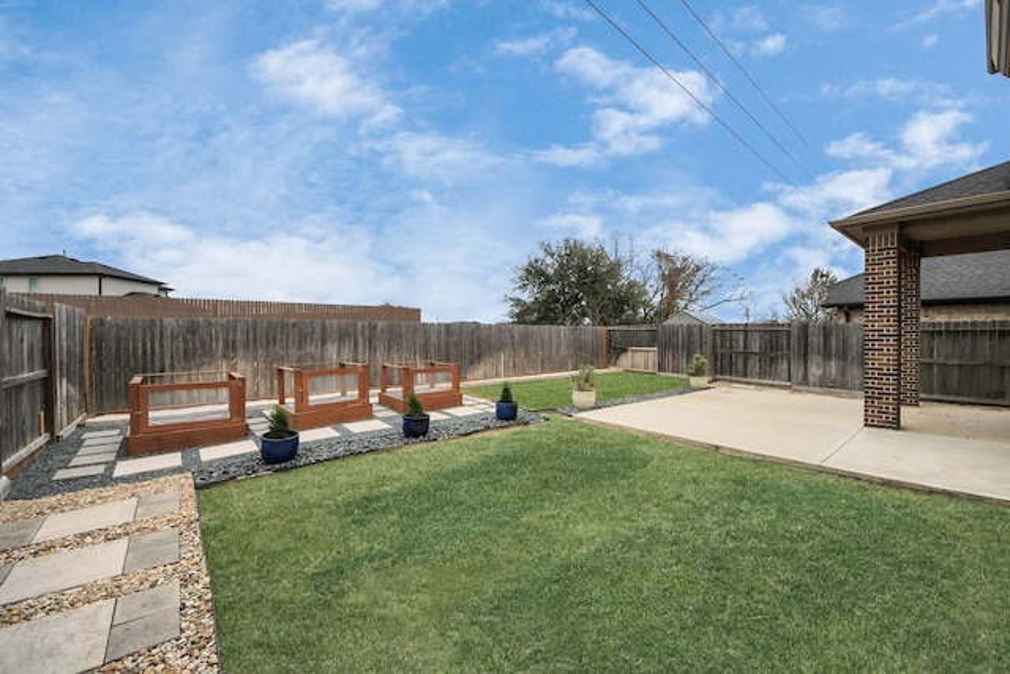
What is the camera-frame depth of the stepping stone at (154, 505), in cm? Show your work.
Edges: (135, 509), (179, 500)
Real size across the view ≈ 37.6 cm
Apparent size = √((179 − 135)² + (509 − 500)²) = 45 px
Focal length ≈ 420 px
Depth = focal length × real size / apparent size = 420 × 37.6 / 45 = 350.9 cm
